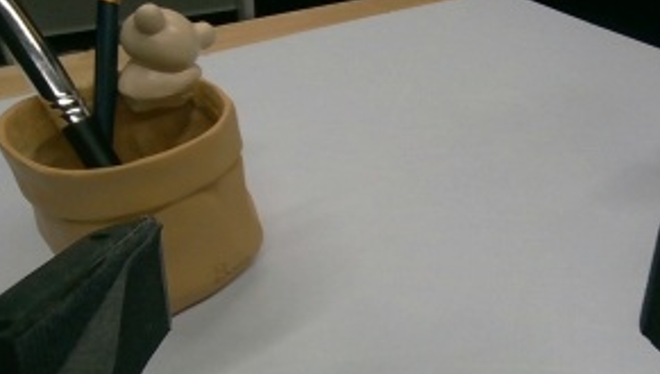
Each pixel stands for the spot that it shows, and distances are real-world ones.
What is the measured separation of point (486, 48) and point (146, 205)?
378 millimetres

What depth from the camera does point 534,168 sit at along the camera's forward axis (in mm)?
304

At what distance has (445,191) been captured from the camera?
280mm

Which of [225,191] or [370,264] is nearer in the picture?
[225,191]

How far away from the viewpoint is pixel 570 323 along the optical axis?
0.210 meters

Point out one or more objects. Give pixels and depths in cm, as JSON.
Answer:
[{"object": "pencil", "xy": [107, 37], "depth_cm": 19.0}, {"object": "cup", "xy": [141, 184], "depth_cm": 15.9}, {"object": "little bear", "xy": [157, 53], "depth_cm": 18.6}, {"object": "brush", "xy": [44, 66], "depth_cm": 17.8}]

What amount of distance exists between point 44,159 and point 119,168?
55 millimetres

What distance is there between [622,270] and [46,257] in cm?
27.5

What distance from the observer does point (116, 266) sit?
0.074m

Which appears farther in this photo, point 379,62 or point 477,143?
point 379,62

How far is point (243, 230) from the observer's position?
0.206 metres

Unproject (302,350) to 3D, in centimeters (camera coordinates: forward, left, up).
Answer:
(19.3, 1.1, -6.5)

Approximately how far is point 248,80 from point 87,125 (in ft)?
0.656

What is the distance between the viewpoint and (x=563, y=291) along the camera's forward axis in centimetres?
22.4

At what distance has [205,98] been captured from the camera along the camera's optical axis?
0.201 m

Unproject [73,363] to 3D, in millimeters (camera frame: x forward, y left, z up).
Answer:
(63, 33, -23)

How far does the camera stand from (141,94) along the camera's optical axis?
0.631 feet

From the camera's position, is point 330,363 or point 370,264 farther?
point 370,264
